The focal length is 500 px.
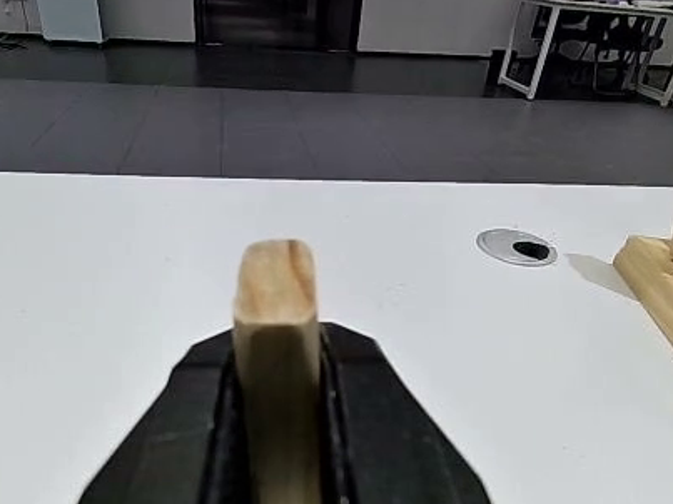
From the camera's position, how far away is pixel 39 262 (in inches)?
12.65

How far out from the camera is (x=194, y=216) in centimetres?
40.3

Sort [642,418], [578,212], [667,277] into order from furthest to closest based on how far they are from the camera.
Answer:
[578,212]
[667,277]
[642,418]

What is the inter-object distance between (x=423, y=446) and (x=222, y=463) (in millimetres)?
25

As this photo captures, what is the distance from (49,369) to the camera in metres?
0.24

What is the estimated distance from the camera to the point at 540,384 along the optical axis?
0.874ft

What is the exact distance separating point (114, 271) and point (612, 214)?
0.43m

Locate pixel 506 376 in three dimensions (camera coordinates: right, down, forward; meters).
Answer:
(0.092, 0.067, 0.270)

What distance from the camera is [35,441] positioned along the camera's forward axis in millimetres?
199

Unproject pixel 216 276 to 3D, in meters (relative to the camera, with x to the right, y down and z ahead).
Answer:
(-0.079, 0.016, 0.328)

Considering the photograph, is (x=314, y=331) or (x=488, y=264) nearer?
(x=314, y=331)

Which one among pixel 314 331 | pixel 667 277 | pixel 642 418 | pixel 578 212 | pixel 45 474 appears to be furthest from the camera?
pixel 578 212

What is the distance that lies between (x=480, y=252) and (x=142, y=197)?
0.901ft

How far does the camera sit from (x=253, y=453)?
75 millimetres

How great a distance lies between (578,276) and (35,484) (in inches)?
14.11

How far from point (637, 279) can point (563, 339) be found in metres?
0.10

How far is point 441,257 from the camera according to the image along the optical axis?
0.38 m

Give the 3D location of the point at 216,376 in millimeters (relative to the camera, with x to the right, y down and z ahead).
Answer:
(-18, 18, 71)

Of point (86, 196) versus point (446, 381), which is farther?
point (86, 196)

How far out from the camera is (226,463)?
0.195 feet

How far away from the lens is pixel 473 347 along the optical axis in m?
0.29

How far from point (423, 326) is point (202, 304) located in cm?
13.4
